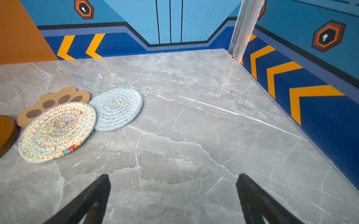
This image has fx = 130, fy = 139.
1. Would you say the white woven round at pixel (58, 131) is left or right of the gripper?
left
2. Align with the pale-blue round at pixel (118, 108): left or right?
left
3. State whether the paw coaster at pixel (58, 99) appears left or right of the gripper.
left
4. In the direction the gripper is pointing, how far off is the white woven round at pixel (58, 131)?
106 millimeters
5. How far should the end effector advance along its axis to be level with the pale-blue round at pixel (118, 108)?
158 millimeters
